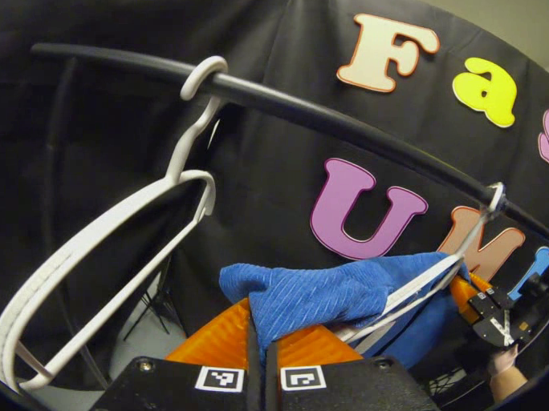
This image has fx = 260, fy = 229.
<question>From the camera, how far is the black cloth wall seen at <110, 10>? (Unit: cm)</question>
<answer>around 24.0 centimetres</answer>
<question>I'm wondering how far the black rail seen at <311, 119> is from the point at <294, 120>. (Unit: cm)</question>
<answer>around 0.9 centimetres</answer>
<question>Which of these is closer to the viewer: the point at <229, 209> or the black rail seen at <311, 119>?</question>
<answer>the black rail seen at <311, 119></answer>
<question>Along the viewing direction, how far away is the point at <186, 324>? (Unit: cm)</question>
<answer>around 103.4 centimetres</answer>
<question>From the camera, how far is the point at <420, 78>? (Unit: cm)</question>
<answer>around 53.0 centimetres</answer>
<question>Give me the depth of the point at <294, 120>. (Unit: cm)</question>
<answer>around 13.3 centimetres</answer>
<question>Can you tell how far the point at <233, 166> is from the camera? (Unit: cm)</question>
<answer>around 74.3 centimetres</answer>
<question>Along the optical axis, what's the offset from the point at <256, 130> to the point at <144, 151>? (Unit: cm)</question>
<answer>around -17.6 centimetres</answer>
